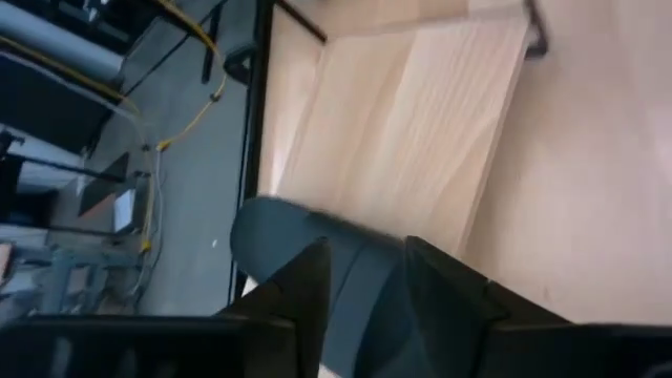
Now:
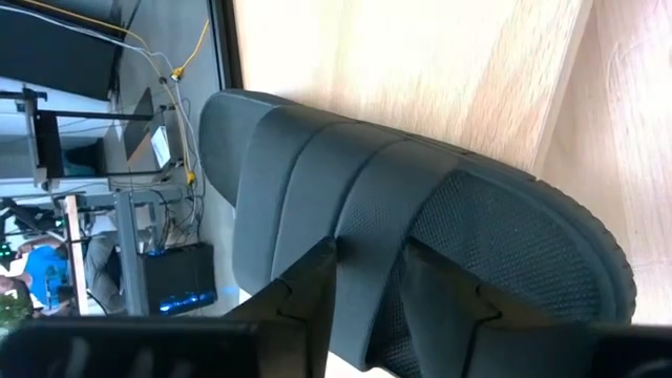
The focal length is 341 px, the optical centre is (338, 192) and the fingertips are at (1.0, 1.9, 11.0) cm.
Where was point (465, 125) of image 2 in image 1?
[427, 226]
